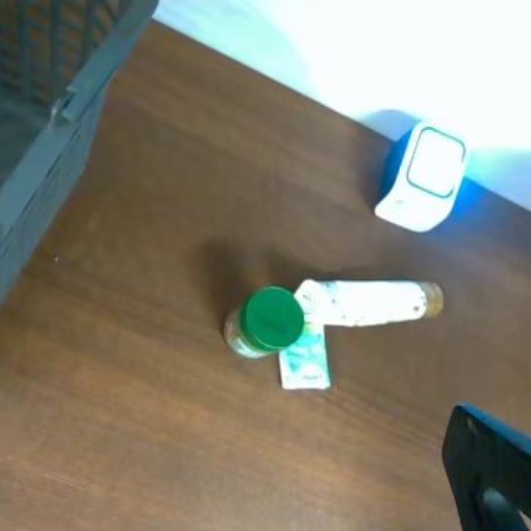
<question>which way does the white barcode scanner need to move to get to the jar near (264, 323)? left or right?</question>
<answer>Left</answer>
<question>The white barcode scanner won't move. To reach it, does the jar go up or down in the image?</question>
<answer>Up</answer>
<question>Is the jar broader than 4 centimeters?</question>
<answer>Yes</answer>
